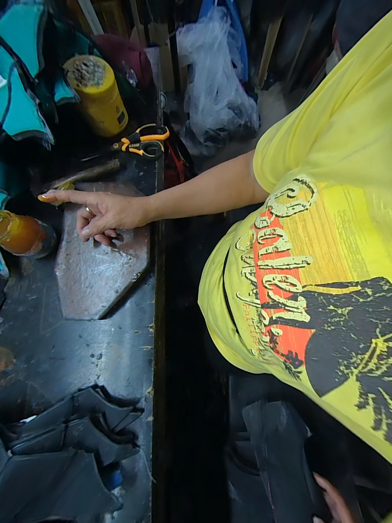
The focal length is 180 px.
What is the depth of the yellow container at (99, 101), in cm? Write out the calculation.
Edges: (79, 54), (115, 136)
Actual span ≈ 18.9 cm
Span in the image = sqrt((115 - 79)^2 + (136 - 54)^2) = 90 px
Distance = focal length * actual span / span in the image = 180 * 18.9 / 90 = 37.8 cm
